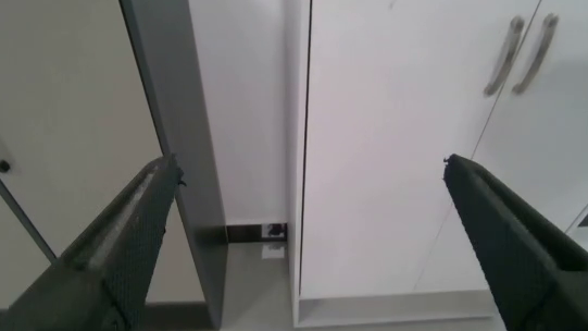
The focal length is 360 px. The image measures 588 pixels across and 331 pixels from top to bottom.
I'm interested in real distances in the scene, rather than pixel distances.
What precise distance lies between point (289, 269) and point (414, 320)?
0.319 meters

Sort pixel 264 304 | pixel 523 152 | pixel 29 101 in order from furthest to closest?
pixel 264 304 → pixel 523 152 → pixel 29 101

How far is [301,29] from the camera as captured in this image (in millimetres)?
380

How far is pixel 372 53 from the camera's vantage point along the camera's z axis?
40.2cm

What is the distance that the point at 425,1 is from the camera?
374 millimetres

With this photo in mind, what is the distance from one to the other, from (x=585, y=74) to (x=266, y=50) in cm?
47.3

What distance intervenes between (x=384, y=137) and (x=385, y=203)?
123 millimetres

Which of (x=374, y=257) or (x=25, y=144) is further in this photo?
(x=374, y=257)

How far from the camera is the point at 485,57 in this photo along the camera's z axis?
417 mm

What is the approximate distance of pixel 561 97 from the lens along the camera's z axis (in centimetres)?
46.9

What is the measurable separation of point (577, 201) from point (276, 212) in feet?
2.018

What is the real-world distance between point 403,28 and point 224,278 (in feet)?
2.342

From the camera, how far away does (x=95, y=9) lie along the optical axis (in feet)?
1.155

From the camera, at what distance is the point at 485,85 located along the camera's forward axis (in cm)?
43.9

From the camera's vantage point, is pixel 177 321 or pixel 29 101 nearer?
pixel 29 101

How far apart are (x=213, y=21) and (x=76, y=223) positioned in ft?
1.325

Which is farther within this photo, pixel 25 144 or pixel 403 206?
pixel 403 206

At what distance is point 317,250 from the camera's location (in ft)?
2.021

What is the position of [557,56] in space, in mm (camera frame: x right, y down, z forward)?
(311, -129, 431)

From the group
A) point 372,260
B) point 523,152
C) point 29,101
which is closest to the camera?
point 29,101

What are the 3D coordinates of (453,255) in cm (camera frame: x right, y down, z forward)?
(29.2, 16.5, 65.3)

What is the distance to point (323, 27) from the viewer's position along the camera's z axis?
382 millimetres

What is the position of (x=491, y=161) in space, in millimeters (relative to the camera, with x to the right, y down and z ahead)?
(283, -5, 518)
